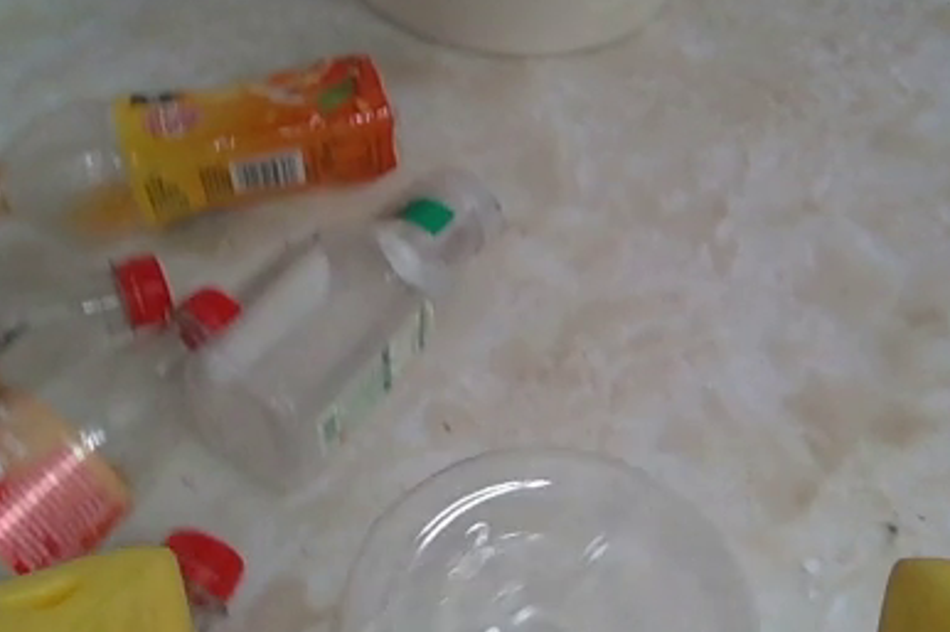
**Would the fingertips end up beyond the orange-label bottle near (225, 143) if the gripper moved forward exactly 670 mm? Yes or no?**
Yes

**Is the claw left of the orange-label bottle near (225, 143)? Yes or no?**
No

